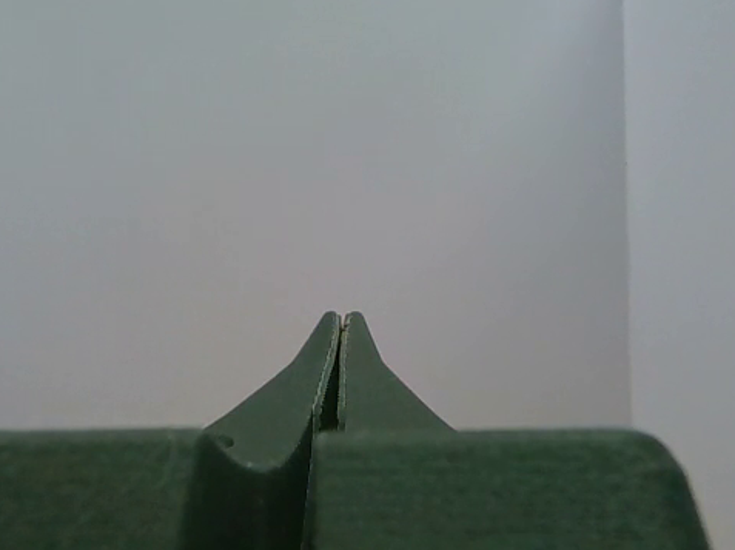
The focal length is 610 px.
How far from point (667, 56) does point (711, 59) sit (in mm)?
71

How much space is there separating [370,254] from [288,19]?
289 mm

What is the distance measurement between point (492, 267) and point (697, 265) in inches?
8.89

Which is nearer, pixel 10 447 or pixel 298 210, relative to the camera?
pixel 10 447

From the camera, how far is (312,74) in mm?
687

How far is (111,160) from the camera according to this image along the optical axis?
0.711 m

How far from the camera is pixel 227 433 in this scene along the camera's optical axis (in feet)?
0.262

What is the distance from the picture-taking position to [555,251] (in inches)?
28.86

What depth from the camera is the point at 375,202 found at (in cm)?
72.2

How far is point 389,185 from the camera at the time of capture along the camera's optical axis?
717 millimetres

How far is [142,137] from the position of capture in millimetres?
705

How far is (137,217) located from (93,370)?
0.213 m

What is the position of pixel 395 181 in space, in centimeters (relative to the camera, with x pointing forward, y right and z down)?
(71.5, 3.3, -11.2)

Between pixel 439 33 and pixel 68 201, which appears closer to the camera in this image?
pixel 439 33

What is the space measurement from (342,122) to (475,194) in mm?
179

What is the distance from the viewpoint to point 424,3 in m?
0.667

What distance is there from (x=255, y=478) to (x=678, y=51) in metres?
0.678

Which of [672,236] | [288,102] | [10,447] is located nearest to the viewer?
[10,447]

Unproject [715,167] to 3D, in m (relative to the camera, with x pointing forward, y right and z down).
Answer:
(0.551, 0.322, -0.100)

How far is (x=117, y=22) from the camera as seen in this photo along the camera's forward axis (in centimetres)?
67.2

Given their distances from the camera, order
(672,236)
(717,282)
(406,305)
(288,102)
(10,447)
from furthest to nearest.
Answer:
(406,305) → (288,102) → (672,236) → (717,282) → (10,447)

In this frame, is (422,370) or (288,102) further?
(422,370)

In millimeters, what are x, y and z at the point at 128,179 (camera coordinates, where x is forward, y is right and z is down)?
(717, -286, -115)
